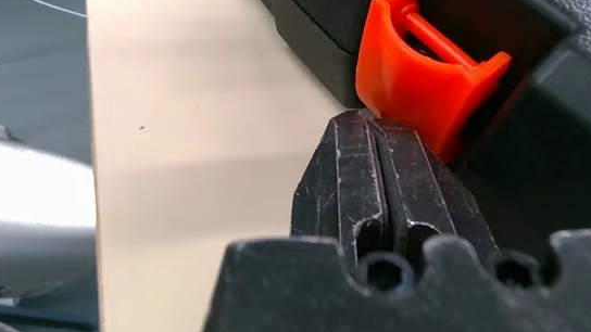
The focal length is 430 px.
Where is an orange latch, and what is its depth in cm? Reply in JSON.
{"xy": [414, 89], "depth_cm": 8.1}
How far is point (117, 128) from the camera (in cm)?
11.4
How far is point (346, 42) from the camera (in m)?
0.10
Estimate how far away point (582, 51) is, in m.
0.07
